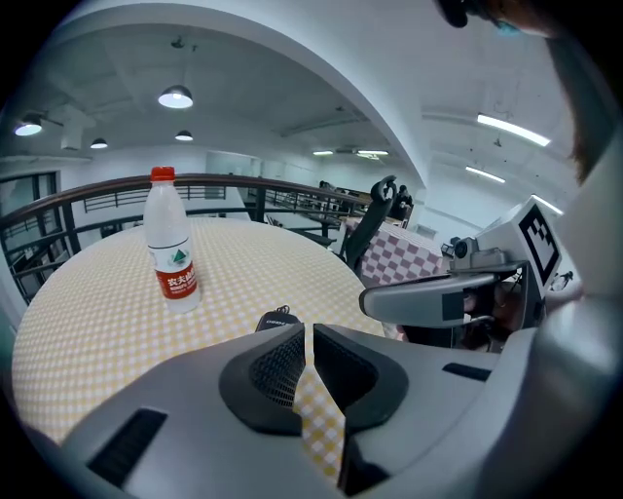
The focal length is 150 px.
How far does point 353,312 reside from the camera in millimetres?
288

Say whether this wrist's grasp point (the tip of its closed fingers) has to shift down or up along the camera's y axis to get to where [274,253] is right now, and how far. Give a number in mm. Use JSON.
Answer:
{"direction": "up", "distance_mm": 42}

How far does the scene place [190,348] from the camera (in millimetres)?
148

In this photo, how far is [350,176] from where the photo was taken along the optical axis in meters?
6.033

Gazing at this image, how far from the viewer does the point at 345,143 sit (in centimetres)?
504.4

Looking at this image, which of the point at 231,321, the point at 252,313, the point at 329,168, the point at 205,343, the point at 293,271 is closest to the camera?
the point at 205,343

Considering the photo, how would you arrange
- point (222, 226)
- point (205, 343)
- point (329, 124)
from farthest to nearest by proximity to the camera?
point (329, 124) > point (222, 226) > point (205, 343)

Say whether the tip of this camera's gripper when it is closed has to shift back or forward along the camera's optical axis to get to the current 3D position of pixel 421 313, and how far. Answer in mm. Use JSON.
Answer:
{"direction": "back", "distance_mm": 24}

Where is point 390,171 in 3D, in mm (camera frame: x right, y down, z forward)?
(3159, -3148, 4983)

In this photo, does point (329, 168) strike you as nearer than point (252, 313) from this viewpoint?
No

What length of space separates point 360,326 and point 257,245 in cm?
40.2

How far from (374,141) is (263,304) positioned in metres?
6.024

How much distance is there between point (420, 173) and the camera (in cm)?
315.1

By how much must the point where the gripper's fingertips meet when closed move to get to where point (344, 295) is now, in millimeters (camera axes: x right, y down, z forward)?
(70, 55, 225)

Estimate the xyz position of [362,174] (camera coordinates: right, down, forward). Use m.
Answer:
(2.204, -3.232, 5.685)

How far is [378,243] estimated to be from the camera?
1.238 m

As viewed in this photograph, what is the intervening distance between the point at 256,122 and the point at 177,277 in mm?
6661

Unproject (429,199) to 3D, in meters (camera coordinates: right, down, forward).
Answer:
(4.309, -1.857, 4.317)

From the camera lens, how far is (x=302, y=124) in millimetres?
4230

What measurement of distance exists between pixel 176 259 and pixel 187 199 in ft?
21.815

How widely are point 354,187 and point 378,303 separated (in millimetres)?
6821

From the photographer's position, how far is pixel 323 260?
0.487 meters

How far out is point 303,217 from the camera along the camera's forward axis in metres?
4.745

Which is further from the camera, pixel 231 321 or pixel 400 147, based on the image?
pixel 400 147

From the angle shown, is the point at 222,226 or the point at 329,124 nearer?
the point at 222,226

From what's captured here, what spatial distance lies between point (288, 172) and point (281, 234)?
6849 mm

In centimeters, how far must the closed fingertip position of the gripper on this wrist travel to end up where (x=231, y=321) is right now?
18.4
